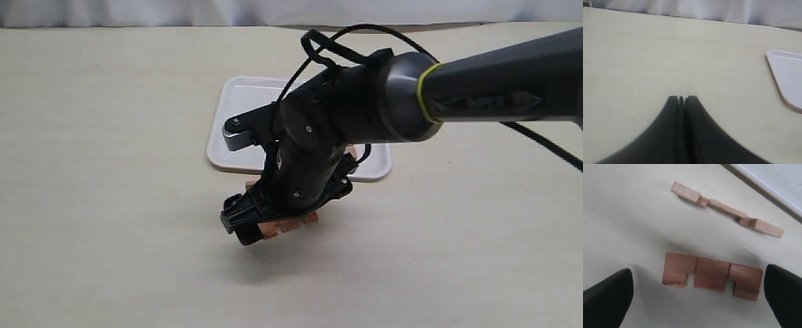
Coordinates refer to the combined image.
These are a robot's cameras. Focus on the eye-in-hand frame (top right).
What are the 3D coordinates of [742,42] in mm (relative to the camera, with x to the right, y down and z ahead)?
(129, -102, 590)

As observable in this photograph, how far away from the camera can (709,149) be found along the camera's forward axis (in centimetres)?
7.2

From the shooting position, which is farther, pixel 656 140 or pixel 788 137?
pixel 788 137

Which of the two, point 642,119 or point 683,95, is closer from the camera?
point 642,119

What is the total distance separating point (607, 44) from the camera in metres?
0.558

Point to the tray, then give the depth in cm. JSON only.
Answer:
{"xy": [799, 83], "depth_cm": 45.2}

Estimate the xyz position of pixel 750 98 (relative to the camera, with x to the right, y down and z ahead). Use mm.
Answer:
(102, 28, 415)

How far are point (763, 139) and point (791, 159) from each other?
1.68 inches

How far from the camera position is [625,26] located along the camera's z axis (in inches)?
24.88

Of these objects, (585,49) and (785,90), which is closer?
(785,90)

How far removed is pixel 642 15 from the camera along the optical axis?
69.2 cm

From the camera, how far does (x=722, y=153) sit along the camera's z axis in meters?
0.070

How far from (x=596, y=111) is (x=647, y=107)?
0.284ft

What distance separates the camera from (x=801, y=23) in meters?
0.659

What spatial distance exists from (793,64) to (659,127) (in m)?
0.486

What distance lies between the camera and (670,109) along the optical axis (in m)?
0.102

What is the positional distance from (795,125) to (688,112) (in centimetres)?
30.8

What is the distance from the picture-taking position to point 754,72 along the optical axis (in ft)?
1.581
